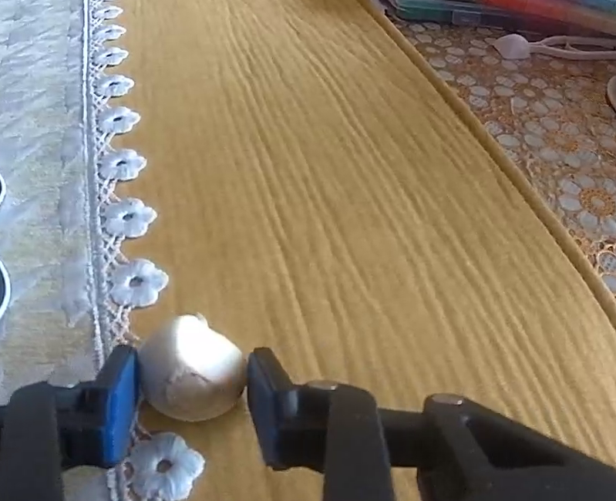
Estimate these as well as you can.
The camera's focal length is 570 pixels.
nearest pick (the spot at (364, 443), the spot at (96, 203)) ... The spot at (364, 443)
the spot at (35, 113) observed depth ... 10.6in
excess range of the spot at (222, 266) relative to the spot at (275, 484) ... 2.1in
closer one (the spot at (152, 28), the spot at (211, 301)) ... The spot at (211, 301)
